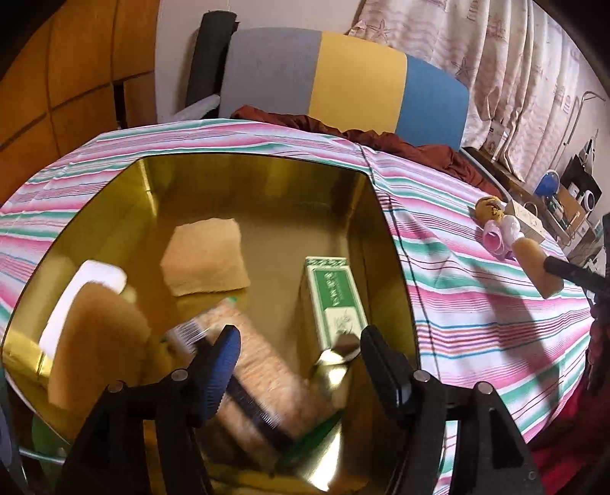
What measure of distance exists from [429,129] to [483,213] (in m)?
0.761

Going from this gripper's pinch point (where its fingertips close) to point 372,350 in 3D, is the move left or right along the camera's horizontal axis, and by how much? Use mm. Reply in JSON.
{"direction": "right", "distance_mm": 32}

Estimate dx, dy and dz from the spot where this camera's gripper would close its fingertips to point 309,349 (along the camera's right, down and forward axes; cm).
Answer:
(0.7, 2.3, 2.4)

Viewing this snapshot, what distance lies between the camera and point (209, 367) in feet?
0.258

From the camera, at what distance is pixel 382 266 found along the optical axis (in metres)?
0.167

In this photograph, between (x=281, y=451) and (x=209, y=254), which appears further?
(x=209, y=254)

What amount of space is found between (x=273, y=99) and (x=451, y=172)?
0.725m

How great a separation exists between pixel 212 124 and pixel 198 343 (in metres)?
0.475

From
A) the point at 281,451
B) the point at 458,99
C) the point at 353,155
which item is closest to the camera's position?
the point at 281,451

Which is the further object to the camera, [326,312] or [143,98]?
[143,98]

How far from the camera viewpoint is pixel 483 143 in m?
0.925

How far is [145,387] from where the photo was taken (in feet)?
0.211

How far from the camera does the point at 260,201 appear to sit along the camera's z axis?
0.849 feet

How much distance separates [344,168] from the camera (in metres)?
0.229

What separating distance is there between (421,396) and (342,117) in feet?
3.305

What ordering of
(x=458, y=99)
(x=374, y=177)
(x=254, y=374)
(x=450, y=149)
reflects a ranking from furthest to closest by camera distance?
(x=458, y=99)
(x=450, y=149)
(x=374, y=177)
(x=254, y=374)

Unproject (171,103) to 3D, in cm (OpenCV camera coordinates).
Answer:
(-74.1, -94.2, 96.2)

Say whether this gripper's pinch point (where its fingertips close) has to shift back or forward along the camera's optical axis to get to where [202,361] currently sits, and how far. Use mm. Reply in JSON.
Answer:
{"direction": "back", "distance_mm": 49}

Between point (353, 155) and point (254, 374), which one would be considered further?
point (353, 155)

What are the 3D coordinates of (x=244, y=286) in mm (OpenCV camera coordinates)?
(-42, 16, 177)

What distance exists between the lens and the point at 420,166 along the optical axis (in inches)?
17.42

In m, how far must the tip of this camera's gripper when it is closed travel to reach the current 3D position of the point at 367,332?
0.041

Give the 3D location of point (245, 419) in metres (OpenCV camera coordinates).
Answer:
(-0.026, 0.075, 0.094)

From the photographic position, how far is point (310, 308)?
14.5 cm

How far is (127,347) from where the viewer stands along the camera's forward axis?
0.107 m

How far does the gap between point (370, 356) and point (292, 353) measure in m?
0.073

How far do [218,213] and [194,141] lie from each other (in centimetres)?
24.2
